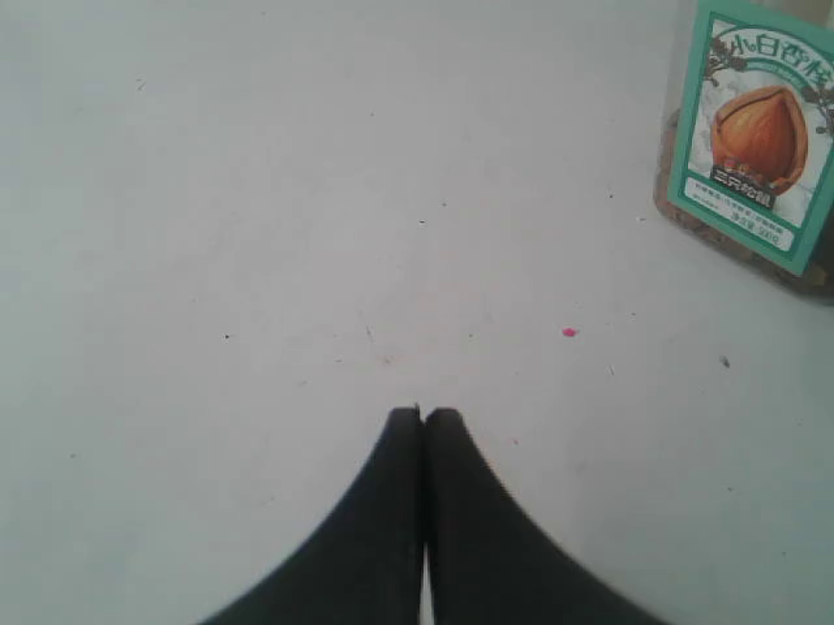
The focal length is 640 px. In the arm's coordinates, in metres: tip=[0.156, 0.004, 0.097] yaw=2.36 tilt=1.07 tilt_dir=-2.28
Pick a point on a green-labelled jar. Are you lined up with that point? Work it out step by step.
Green-labelled jar: pixel (756, 124)
Going straight down, the gripper lands at: (463, 615)
Gap right in the image ≈ 0.105 m
Gap up in the image ≈ 0.123 m
Image right, in the arm's axes = (cos(yaw), sin(yaw)) = (cos(2.36), sin(2.36)) = (-0.710, 0.704)
Image up, in the arm's axes = (-sin(yaw), cos(yaw)) = (-0.704, -0.710)
Move = gap right × image right + gap up × image up = 0.105 × (-0.710, 0.704) + 0.123 × (-0.704, -0.710) = (-0.161, -0.013) m
Target = tip + move = (0.156, 0.004) + (-0.161, -0.013) = (-0.005, -0.009) m
Length of the move = √((-0.161)² + (-0.013)²) = 0.162 m
Lined up (within 0.02 m)? 0.162 ≥ 0.02, so no
